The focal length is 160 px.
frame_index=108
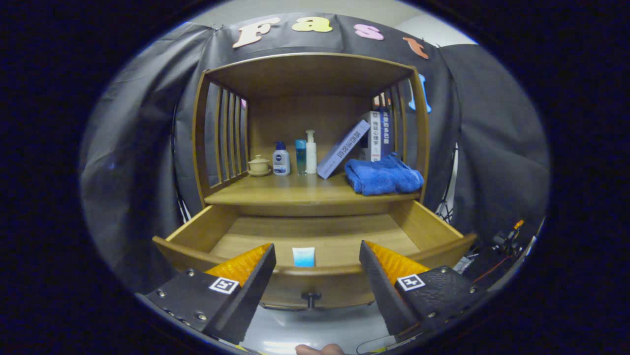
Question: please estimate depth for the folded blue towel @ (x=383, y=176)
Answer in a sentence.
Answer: I'd estimate 0.329 meters.

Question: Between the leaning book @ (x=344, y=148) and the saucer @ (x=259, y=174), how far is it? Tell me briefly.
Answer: ~0.313 meters

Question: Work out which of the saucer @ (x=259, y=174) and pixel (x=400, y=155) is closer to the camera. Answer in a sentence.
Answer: I'd say pixel (x=400, y=155).

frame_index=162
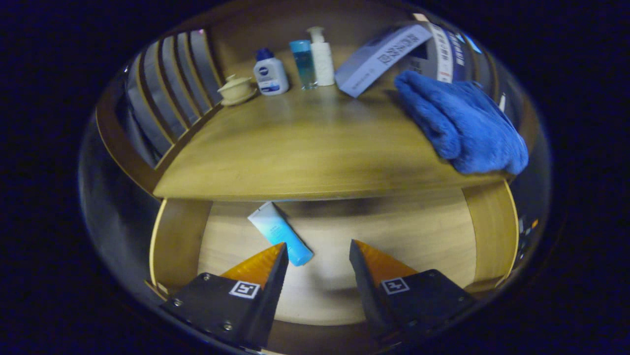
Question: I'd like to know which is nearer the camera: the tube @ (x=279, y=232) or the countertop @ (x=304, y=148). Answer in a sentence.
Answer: The countertop is in front.

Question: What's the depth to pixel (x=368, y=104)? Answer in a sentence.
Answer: It's 0.205 meters away.

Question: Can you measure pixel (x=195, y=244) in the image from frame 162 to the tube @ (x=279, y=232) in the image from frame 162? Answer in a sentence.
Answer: The distance is about 0.172 meters.

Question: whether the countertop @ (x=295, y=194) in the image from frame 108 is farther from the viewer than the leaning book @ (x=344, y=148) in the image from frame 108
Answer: No.

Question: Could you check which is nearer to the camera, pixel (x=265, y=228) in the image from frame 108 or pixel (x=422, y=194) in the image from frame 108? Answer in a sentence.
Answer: Pixel (x=422, y=194) in the image from frame 108 is the nearer one.

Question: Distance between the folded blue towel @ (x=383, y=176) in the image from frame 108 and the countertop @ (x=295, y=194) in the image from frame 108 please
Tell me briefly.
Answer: Approximately 0.201 meters.

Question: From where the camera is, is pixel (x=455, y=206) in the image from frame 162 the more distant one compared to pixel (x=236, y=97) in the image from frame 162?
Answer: No.

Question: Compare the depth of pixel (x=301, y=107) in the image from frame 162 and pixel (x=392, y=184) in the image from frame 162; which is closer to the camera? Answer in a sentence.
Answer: Pixel (x=392, y=184) in the image from frame 162 is closest.

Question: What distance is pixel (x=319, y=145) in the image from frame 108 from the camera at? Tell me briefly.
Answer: Looks like 0.652 meters.

